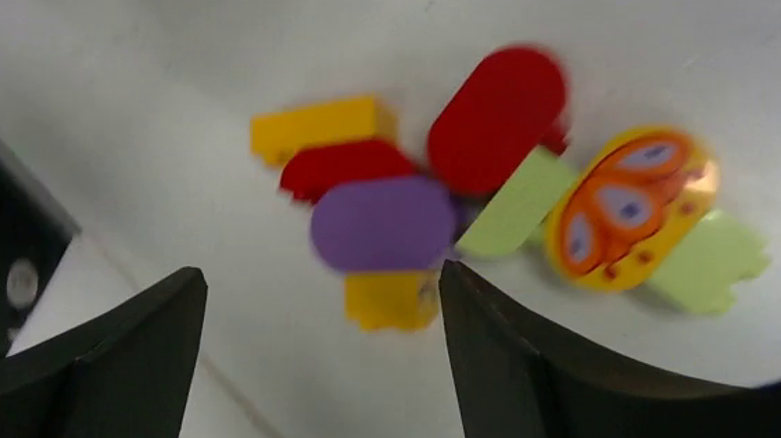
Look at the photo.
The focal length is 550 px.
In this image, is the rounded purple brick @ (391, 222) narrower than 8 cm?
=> Yes
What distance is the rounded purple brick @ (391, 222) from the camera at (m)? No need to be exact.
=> 0.22
